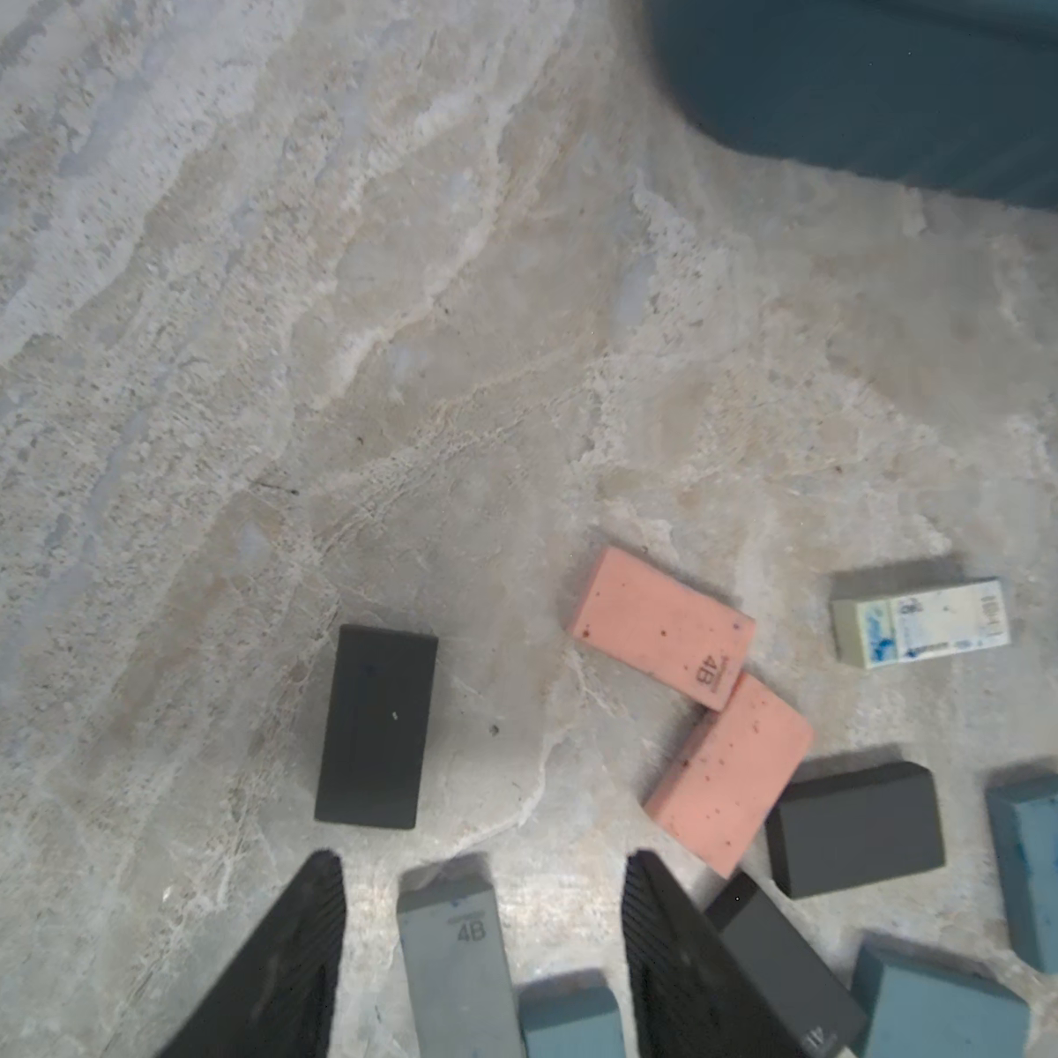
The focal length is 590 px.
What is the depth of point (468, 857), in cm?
15.5
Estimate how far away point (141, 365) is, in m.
0.15
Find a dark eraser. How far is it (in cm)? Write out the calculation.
Position in the image: (384, 663)
Edge pixels: (327, 722), (426, 734)
Span in the image = √((426 − 327)² + (734 − 722)²) = 100 px
Actual span ≈ 2.4 cm
Depth = focal length × actual span ÷ span in the image = 590 × 2.4 ÷ 100 = 14.2 cm
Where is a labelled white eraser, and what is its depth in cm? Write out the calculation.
Position in the image: (936, 622)
Edge pixels: (836, 636), (1005, 613)
Span in the image = √((1005 − 836)² + (636 − 613)²) = 171 px
Actual span ≈ 4.4 cm
Depth = focal length × actual span ÷ span in the image = 590 × 4.4 ÷ 171 = 15.2 cm
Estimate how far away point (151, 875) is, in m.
0.15
